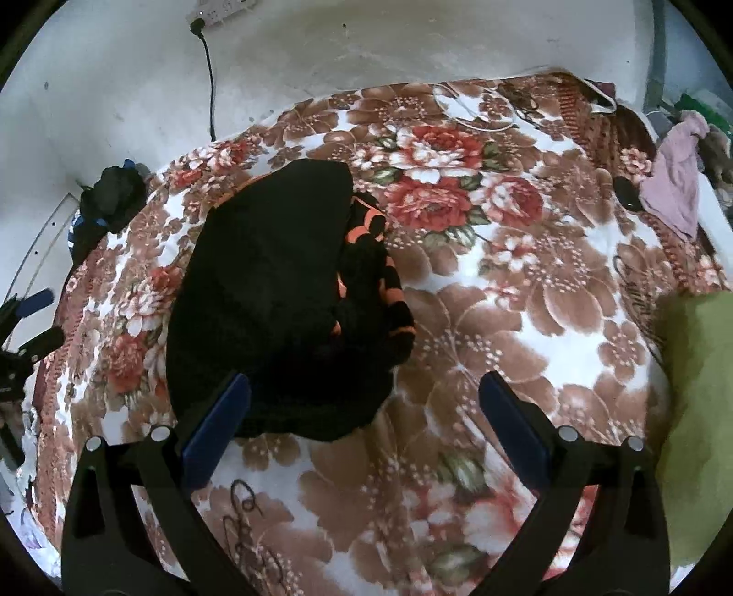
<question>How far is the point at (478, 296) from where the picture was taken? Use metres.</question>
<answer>~0.322 m.</answer>
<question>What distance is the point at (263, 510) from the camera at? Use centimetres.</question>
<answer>~21.6 cm.</answer>
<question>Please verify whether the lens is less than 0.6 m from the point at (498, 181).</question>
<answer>Yes.</answer>
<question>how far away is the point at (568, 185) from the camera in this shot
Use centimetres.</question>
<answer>~38.0 cm.</answer>
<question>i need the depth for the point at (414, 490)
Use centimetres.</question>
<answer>~21.1 cm.</answer>
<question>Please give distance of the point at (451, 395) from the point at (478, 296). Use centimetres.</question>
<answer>~12.8 cm.</answer>
